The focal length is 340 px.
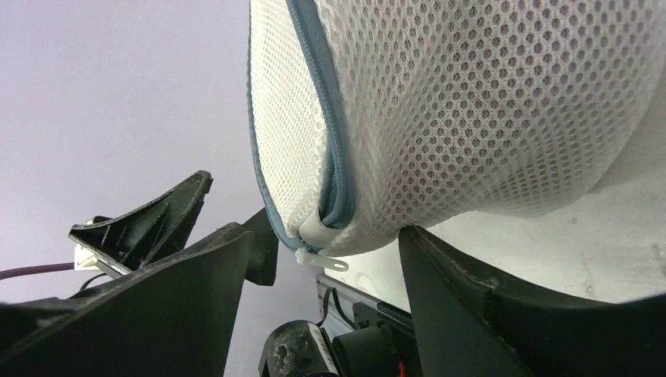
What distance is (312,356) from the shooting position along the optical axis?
0.32 meters

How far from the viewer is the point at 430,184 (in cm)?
11.9

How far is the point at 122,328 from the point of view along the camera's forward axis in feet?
0.19

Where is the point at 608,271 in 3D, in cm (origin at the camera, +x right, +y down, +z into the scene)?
(13.4, 4.0, 16.3)

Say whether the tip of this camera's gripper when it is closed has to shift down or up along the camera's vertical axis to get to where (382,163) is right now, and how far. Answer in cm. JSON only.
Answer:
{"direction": "up", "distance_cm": 2.6}

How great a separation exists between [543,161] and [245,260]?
0.393ft

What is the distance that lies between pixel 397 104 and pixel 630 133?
0.09 m

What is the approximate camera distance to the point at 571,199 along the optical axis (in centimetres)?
14.2

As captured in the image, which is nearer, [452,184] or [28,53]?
[452,184]

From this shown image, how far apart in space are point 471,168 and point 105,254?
0.24 metres

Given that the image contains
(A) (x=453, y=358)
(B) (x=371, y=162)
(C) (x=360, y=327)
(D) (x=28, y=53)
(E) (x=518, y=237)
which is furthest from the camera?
(D) (x=28, y=53)

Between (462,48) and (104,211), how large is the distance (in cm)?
62.1

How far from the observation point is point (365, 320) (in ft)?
1.44

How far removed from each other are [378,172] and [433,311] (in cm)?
4.5

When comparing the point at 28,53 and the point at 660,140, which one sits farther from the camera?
the point at 28,53

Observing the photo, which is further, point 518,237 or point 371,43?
point 518,237

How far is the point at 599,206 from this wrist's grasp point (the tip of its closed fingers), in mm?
134

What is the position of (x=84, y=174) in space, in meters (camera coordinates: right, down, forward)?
(-0.404, -0.022, 0.553)

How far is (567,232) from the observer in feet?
0.59

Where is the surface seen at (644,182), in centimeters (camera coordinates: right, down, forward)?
(13.5, -0.2, 14.5)

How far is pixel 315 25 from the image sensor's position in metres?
0.09

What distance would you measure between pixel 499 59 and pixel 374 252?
0.33m

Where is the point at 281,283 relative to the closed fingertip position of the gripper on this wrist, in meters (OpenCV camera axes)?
(-0.088, 0.160, 0.486)

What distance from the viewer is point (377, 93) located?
9.9cm

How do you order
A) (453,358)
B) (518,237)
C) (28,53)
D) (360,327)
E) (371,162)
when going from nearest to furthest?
(453,358), (371,162), (518,237), (360,327), (28,53)

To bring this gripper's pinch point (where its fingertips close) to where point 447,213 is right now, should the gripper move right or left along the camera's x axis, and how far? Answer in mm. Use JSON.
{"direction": "right", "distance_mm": 48}

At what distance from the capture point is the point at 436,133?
111 millimetres
